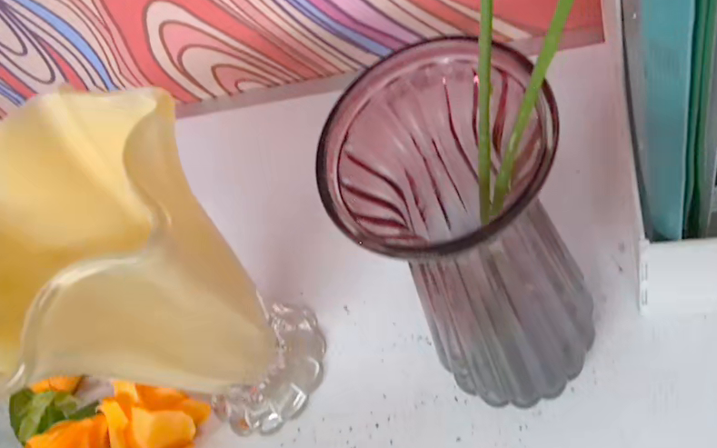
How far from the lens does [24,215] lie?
1.117 feet

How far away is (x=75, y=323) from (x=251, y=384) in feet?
0.576

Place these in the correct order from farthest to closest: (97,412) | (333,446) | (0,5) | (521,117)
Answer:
(0,5), (97,412), (333,446), (521,117)

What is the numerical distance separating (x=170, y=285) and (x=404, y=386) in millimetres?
195

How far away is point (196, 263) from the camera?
1.022 ft

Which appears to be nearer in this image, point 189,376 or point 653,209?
point 653,209

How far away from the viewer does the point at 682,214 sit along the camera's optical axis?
288 mm

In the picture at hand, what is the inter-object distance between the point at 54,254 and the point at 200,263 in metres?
0.093

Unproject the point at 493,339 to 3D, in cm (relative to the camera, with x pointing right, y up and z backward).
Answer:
(7.2, -5.6, -31.8)

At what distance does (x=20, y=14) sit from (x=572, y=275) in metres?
0.564

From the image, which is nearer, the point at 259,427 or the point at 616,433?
the point at 616,433

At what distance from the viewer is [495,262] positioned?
266 millimetres

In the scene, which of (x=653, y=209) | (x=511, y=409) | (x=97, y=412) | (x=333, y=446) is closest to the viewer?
(x=653, y=209)

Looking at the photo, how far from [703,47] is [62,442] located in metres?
0.452

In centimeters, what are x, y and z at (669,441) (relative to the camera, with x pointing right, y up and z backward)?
(18.3, -11.8, -34.8)

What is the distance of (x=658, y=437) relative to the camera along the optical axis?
0.351 meters

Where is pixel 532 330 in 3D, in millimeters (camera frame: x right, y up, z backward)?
(93, -52, -318)

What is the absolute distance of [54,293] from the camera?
255 millimetres

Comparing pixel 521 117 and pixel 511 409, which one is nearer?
pixel 521 117

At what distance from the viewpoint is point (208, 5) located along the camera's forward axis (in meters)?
0.577

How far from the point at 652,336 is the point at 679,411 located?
4.4 cm

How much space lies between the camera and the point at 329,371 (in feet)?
1.488

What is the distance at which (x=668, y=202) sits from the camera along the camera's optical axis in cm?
28.4
